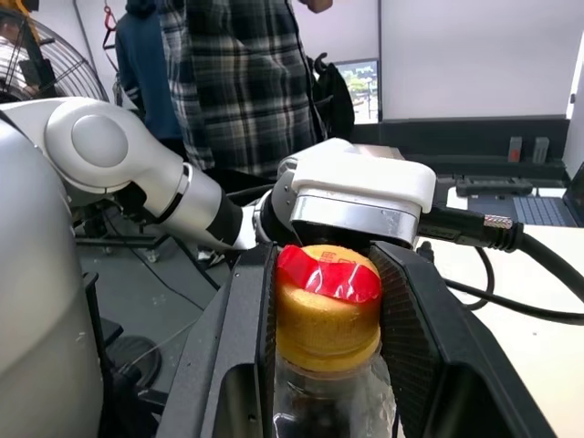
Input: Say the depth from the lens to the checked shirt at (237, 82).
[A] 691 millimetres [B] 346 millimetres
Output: A
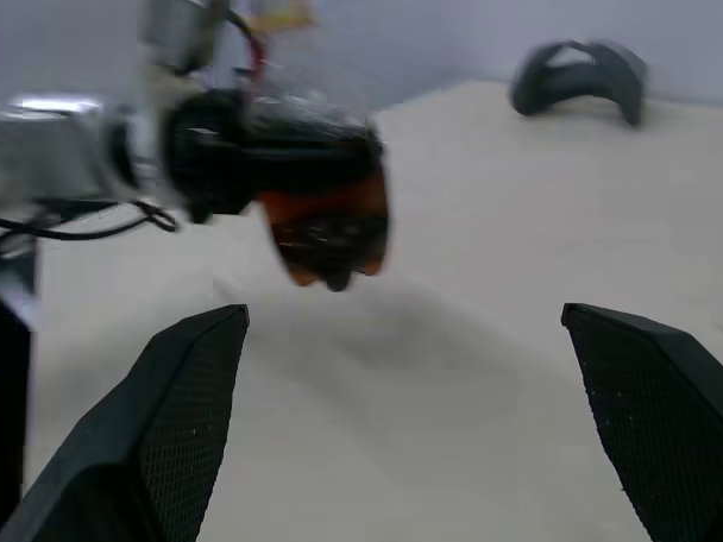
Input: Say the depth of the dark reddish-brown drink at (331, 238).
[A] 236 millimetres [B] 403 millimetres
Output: A
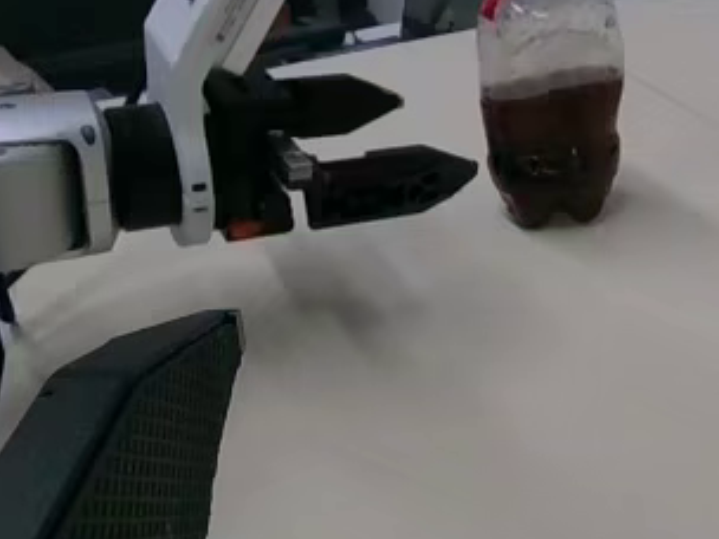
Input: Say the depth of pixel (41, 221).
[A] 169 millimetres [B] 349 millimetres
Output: B
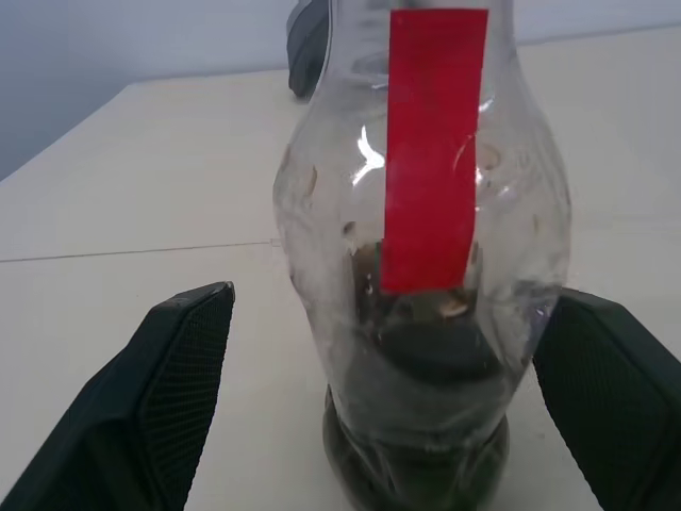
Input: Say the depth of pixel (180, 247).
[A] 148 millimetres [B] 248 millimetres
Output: B
